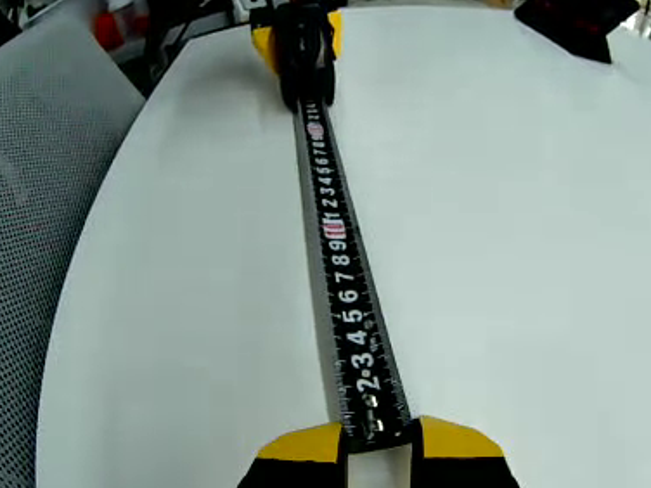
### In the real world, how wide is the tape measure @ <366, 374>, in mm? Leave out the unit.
25

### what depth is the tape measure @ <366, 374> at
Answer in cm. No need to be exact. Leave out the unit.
13

